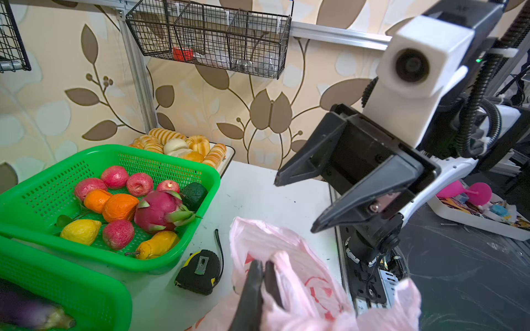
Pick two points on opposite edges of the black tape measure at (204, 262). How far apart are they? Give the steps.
Actual size ≈ 7.0 cm
Edge pixels: (192, 254), (221, 274)
Size in pixels = sqrt((221 - 192)^2 + (274 - 254)^2) = 35 px
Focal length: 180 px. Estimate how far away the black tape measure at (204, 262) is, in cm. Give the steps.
Distance from the camera = focal length * actual size / size in pixels = 180 * 7.0 / 35 = 36.0 cm
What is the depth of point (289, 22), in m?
0.47
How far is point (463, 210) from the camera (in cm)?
57.5
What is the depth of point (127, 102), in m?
0.63
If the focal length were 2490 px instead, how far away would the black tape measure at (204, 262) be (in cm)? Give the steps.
Distance from the camera = focal length * actual size / size in pixels = 2490 * 7.0 / 35 = 498.0 cm
